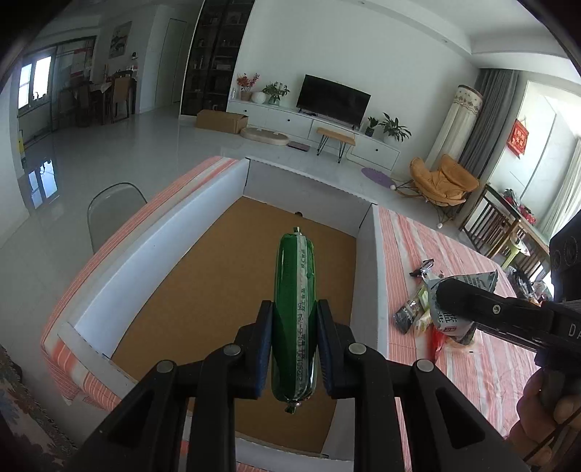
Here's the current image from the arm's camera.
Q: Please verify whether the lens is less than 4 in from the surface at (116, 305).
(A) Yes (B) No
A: (B)
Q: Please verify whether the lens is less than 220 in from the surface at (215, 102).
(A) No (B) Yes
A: (B)
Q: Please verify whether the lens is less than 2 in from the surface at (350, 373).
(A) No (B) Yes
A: (A)
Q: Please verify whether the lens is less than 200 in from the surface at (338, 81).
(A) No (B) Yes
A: (B)
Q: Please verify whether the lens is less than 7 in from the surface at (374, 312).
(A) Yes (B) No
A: (B)
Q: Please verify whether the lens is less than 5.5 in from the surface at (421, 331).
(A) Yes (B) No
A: (B)
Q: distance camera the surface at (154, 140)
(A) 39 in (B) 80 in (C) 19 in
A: (B)
